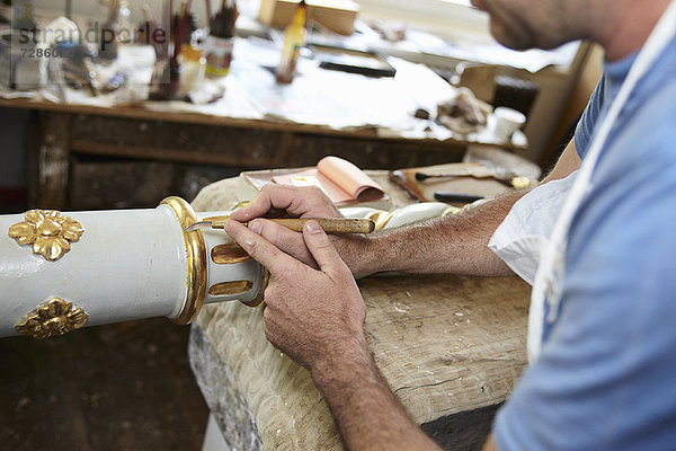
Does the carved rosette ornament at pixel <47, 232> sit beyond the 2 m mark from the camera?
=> no
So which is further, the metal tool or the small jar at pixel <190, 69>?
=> the small jar
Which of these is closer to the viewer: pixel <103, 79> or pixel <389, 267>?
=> pixel <389, 267>
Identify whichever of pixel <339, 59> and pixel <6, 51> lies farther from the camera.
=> pixel <339, 59>
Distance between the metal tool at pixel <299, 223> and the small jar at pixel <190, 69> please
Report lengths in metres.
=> 0.80 m
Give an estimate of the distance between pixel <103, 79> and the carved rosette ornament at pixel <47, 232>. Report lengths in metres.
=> 0.78 m
